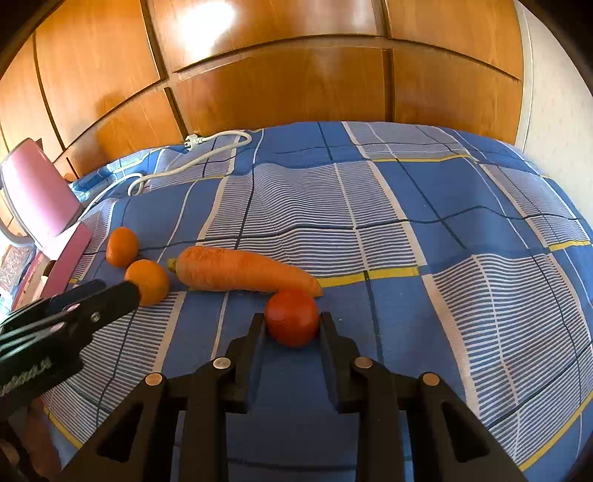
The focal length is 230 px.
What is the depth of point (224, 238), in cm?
18.4
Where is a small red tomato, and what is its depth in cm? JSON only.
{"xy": [291, 313], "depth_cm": 10.7}
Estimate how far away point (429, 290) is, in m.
0.12
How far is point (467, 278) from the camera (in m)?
0.12
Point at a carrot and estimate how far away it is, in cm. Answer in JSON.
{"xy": [206, 268], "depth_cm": 13.3}
